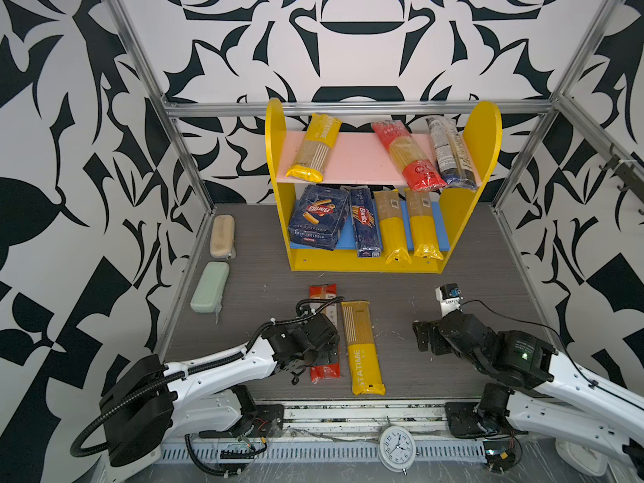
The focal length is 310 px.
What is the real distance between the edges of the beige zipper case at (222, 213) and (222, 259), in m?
0.182
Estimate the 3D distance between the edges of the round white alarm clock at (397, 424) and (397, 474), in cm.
9.5
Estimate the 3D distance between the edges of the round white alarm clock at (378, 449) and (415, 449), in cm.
8.4
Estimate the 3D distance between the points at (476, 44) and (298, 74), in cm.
50.2
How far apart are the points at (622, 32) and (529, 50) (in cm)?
19.2
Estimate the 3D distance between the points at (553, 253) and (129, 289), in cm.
124.9
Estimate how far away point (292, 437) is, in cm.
72.7
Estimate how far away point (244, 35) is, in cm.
80.8
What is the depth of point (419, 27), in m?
0.796
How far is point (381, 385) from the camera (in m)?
0.796
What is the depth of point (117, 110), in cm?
76.8
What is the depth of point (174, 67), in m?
0.870
